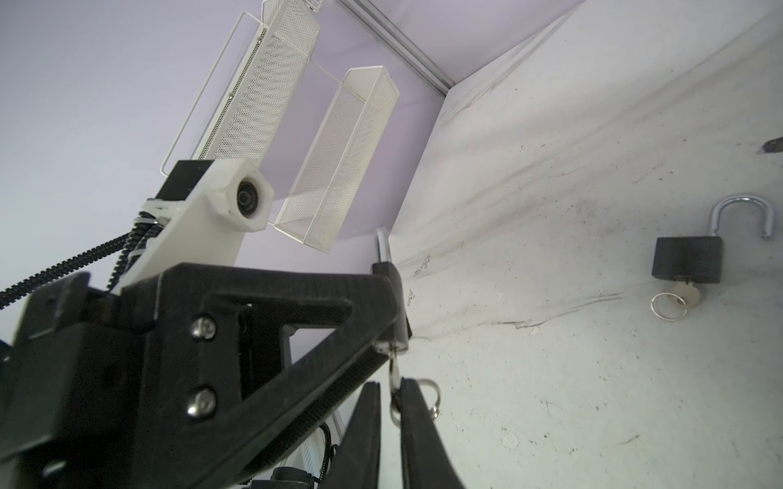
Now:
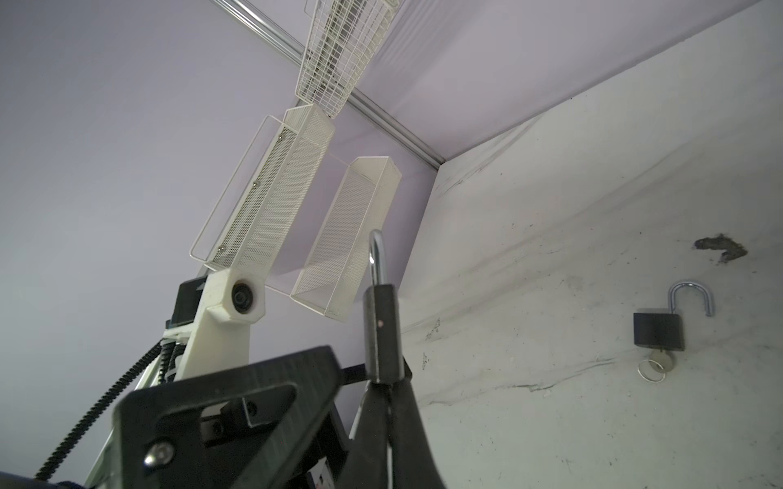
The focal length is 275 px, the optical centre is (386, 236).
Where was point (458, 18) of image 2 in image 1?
out of view
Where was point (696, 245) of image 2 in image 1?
[765, 147]
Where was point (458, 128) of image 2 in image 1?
[471, 39]
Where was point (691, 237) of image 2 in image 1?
[758, 139]
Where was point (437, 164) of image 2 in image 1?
[445, 88]
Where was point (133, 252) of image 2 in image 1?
[99, 165]
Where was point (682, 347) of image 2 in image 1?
[717, 278]
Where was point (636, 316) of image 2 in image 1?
[661, 241]
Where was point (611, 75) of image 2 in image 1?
out of view
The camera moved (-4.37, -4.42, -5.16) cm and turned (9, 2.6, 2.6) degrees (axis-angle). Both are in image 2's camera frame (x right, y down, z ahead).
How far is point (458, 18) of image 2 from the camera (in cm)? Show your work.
In image 1: out of view, so can't triangulate
Depth by eye ≈ 46.1 cm
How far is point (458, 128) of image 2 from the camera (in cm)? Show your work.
In image 1: (471, 39)
Lens distortion: small, but non-square pixels can throw off triangulation
Depth by eye ≈ 68.1 cm
